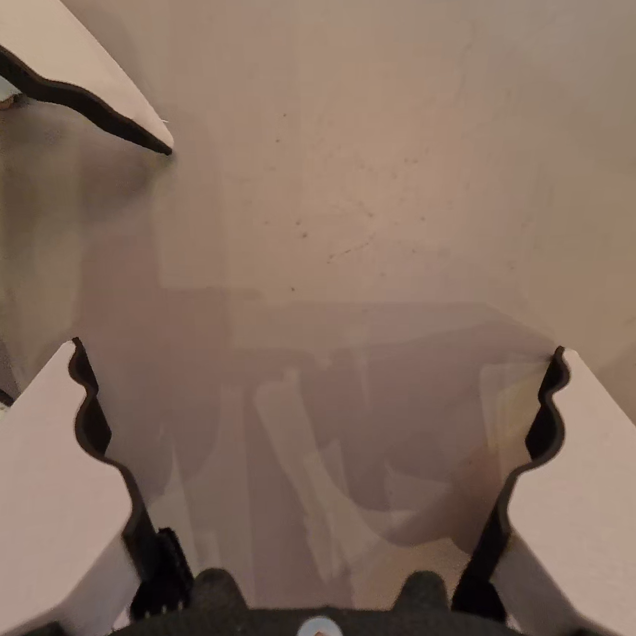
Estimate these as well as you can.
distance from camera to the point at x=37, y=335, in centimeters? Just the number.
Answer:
14.1
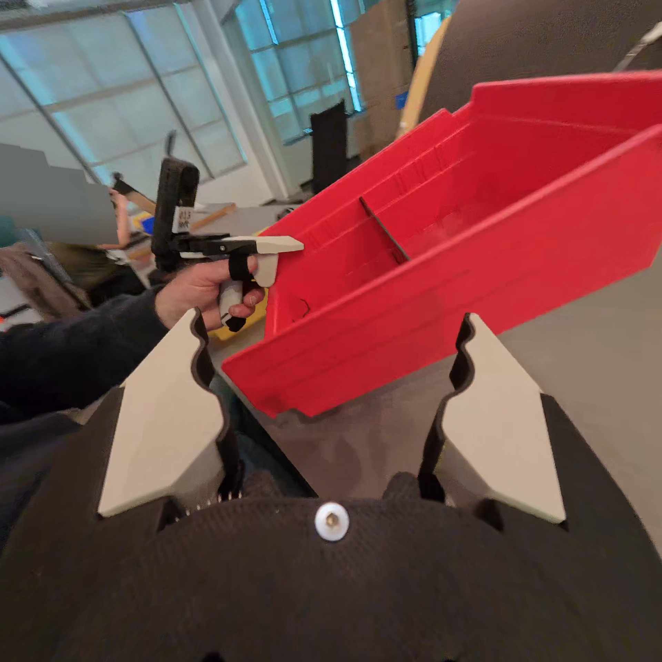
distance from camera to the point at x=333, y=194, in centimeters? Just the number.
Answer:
31.1
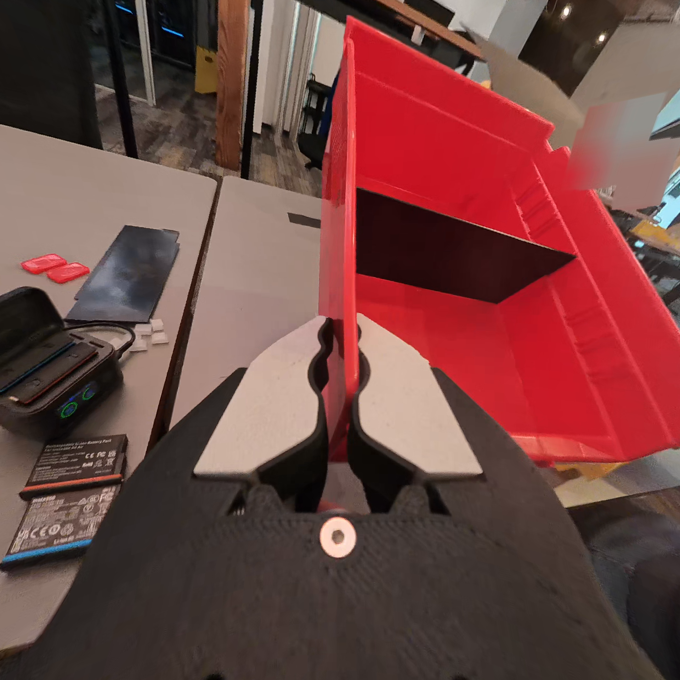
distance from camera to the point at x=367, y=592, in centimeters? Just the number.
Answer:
4.3
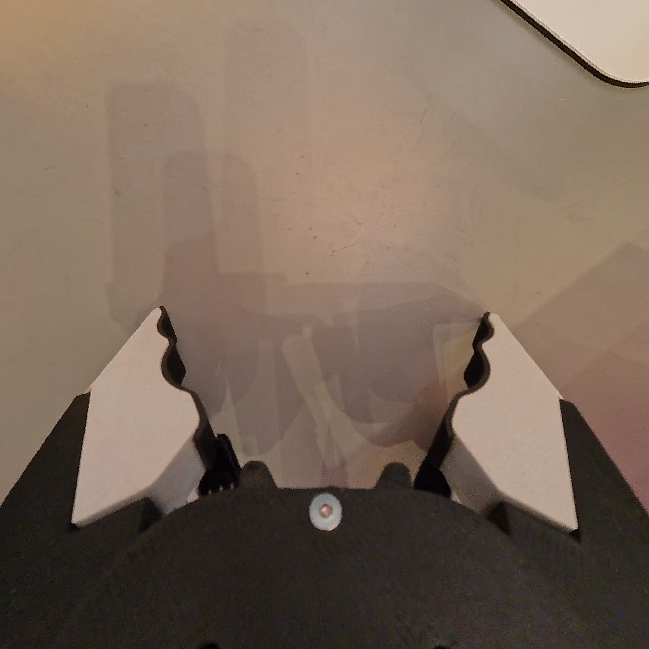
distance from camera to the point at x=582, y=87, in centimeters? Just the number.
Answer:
16.3
